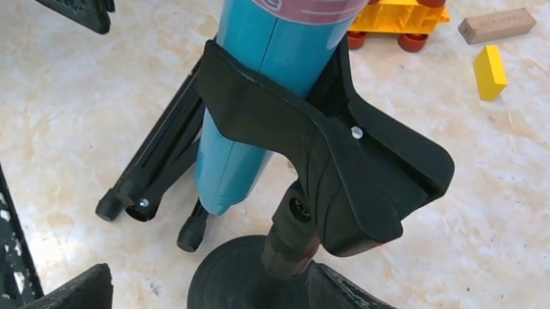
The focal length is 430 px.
Operator: After a vertical flip of this frame, where would the colourful toy vehicle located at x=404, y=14 appear: left or right?
Robot: Right
Operator: Which side of the frame should the arm head for if it wants to avoid the colourful toy vehicle: right or left?
Robot: Left
Operator: Would the yellow block located at x=491, y=78 be on the right or left hand side of a person facing the camera head-on?
Robot: Left
